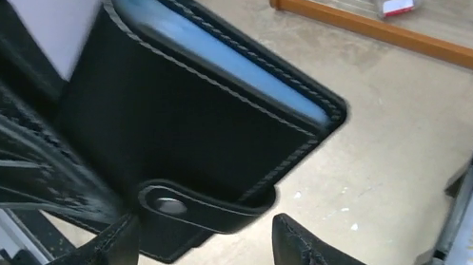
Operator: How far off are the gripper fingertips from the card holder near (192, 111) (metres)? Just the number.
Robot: 0.059
